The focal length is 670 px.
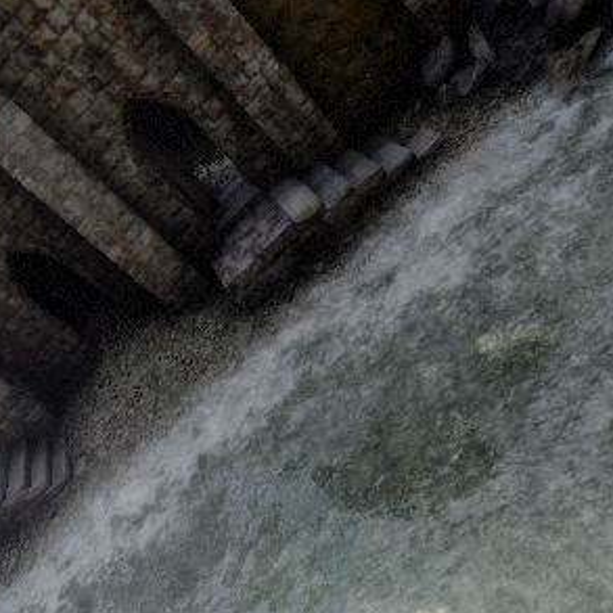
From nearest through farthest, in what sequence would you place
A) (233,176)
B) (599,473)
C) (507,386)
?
(599,473), (507,386), (233,176)

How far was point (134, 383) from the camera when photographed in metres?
17.8

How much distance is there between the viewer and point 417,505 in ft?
35.9

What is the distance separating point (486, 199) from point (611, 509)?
7.46 meters

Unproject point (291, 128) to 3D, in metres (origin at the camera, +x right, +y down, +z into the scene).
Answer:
(-0.48, -4.29, 17.33)

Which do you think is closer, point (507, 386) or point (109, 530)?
point (507, 386)

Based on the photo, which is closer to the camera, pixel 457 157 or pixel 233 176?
pixel 457 157

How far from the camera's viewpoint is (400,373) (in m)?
13.1

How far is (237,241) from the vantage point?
57.6ft

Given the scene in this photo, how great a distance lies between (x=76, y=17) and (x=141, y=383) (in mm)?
8889

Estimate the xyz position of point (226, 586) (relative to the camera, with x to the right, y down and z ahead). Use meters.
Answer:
(-1.52, 5.35, 12.11)

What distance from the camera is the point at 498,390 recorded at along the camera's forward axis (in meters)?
11.6

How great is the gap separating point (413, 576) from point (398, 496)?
57.5 inches

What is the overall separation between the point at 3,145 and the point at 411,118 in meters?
9.81

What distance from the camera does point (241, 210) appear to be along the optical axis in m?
18.2

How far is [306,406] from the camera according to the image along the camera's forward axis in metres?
14.1

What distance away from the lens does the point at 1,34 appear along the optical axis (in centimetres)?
1491

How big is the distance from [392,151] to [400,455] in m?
8.02

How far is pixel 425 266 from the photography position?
14625 mm

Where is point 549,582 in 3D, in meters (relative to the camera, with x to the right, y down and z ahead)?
(3.14, 3.67, 8.94)

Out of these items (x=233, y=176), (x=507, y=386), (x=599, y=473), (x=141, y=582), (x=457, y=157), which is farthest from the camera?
(x=233, y=176)

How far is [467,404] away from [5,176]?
41.6 ft
